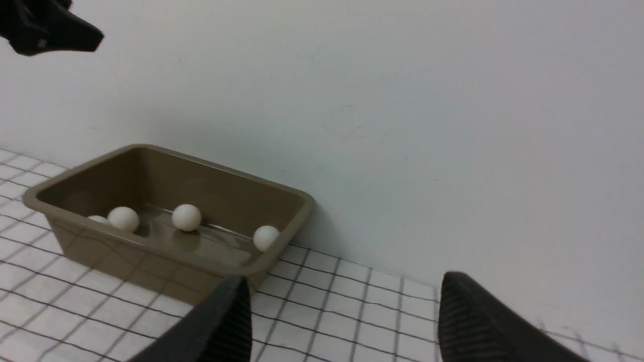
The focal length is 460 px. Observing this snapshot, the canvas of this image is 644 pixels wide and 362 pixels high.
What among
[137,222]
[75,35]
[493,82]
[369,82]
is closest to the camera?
[75,35]

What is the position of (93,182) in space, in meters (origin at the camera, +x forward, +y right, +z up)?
(0.636, -0.330, 0.010)

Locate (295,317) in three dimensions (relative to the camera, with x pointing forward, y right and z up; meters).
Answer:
(0.562, -0.045, -0.158)

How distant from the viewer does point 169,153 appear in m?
0.701

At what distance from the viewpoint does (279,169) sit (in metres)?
0.672

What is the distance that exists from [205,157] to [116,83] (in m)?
0.170

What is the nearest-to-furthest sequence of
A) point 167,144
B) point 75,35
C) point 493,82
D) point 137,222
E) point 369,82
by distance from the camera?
1. point 75,35
2. point 493,82
3. point 369,82
4. point 137,222
5. point 167,144

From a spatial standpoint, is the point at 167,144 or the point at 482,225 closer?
the point at 482,225

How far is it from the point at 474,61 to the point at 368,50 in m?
0.129

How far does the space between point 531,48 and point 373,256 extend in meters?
0.348

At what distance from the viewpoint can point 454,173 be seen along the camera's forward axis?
60.1 cm

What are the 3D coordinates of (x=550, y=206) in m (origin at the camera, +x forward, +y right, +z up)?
(0.582, 0.277, -0.022)

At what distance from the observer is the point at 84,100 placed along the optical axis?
718 millimetres

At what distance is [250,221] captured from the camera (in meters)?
0.696

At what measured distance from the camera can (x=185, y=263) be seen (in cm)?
48.1

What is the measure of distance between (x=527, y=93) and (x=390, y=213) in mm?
235

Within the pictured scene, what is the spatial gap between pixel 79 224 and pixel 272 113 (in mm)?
278

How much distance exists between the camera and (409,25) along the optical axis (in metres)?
0.546

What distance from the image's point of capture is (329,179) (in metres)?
0.656

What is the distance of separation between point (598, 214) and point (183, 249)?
1.803 ft

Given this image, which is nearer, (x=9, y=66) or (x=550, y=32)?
(x=550, y=32)

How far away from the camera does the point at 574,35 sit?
0.504 metres

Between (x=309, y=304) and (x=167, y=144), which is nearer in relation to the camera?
(x=309, y=304)
